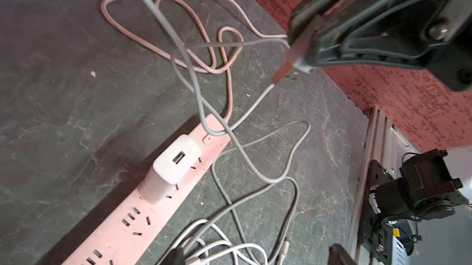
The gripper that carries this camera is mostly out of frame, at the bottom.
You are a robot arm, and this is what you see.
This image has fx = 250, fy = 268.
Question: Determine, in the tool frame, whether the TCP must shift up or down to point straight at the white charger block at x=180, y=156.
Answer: Down.

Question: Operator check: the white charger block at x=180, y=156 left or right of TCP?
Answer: Left.

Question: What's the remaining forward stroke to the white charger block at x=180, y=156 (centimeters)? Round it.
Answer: 12 cm.

